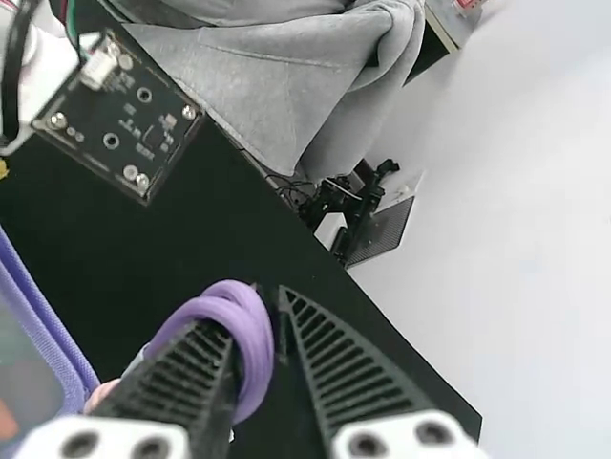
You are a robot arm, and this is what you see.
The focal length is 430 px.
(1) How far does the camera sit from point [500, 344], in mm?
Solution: 743 millimetres
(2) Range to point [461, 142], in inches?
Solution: 48.0 inches
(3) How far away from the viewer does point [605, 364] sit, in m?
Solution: 0.600 metres
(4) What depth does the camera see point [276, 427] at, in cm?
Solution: 43.0 centimetres
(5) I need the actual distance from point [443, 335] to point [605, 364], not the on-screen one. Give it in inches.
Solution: 11.3 inches
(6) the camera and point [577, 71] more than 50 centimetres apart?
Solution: yes
